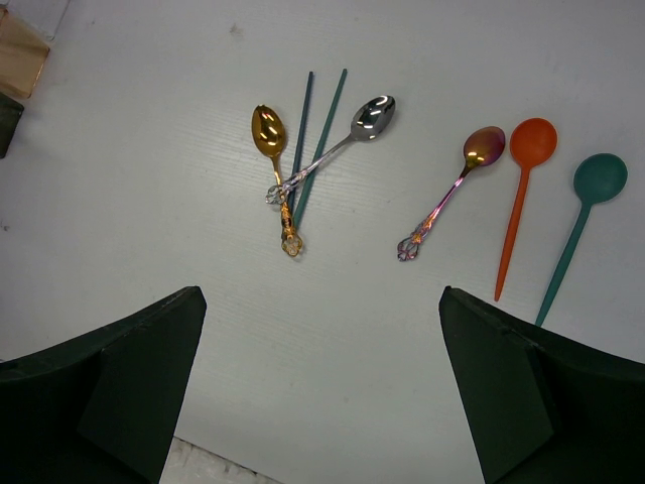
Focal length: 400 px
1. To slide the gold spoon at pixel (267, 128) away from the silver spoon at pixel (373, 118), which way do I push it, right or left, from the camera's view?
left
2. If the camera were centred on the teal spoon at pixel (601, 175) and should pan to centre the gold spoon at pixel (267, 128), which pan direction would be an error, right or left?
right
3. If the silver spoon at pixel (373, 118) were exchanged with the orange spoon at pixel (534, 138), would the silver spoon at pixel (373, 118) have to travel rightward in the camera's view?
yes
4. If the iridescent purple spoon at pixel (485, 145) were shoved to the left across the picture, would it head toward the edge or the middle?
the middle
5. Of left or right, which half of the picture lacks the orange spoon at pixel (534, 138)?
left
